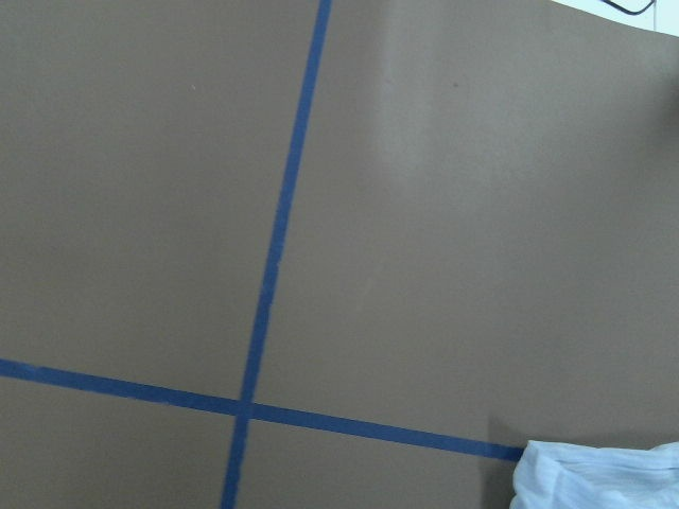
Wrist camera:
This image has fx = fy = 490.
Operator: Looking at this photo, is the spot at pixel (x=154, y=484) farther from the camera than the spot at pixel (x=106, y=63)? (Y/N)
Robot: N
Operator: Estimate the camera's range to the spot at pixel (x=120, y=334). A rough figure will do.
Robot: around 32 centimeters
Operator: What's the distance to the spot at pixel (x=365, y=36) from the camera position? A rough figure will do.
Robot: around 41 centimeters
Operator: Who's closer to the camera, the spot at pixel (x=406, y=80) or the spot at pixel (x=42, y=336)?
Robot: the spot at pixel (x=42, y=336)
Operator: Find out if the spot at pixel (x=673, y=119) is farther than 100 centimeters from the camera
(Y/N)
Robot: N
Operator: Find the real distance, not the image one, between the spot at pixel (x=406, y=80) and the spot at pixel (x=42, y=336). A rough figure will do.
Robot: around 33 centimeters
